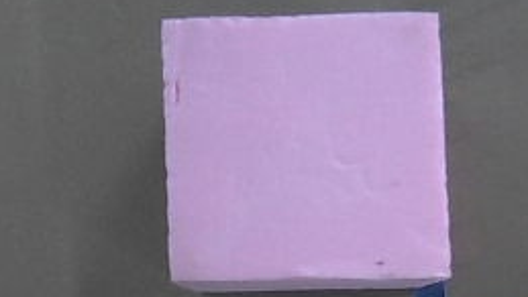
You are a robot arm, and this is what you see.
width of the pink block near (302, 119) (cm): 6.2
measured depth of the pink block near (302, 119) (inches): 8.4
